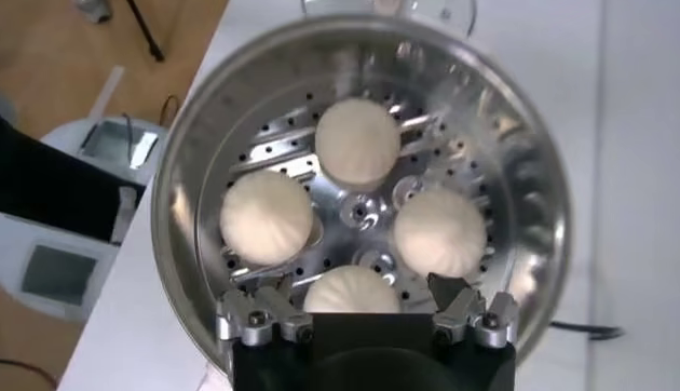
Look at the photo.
From where this photo was taken, how far away is pixel column 330, row 204? No need to be exact. Answer: Maybe 32 centimetres.
Next, the distance between pixel column 358, row 76 and pixel column 330, row 204. No need to be exact. Answer: Approximately 13 centimetres.
Where along the depth axis is pixel column 14, row 95, counting from the camera? No need to be exact. Answer: Depth: 132 centimetres.
